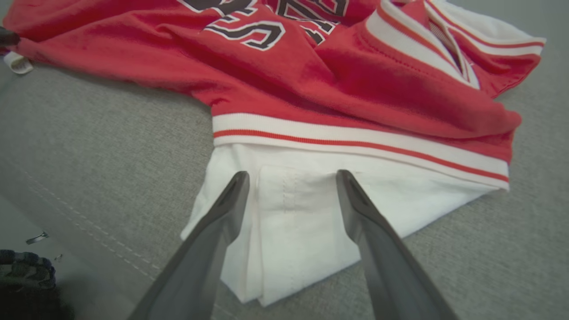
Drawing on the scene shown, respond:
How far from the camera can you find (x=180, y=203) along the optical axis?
115mm

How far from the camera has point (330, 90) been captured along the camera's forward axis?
0.13 m

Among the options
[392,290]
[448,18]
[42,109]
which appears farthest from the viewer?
[448,18]

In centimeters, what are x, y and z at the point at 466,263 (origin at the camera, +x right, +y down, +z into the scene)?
(8.8, 5.0, 10.1)

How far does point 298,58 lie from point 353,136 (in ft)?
0.18

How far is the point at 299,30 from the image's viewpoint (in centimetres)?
12.5

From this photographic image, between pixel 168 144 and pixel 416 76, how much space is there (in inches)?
5.48

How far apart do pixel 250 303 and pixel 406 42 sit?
145 millimetres

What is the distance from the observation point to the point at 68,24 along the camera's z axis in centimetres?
16.0

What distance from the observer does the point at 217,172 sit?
0.11m

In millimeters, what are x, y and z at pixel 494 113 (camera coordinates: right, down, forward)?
(102, -22, 102)

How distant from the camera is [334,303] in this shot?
0.316ft

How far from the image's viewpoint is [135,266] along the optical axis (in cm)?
10.6

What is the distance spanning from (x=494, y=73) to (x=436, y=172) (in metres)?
0.12

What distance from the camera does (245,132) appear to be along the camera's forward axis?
115 mm

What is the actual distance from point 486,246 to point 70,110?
10.17 inches

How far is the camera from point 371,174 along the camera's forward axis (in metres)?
0.11

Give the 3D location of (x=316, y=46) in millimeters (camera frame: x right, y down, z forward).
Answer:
(20, -70, 135)

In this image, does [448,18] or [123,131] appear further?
[448,18]

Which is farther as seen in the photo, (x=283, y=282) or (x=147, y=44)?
(x=147, y=44)

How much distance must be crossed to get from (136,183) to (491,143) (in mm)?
196

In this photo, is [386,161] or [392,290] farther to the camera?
[386,161]

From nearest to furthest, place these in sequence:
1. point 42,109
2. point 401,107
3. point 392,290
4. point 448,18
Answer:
point 392,290 < point 401,107 < point 42,109 < point 448,18
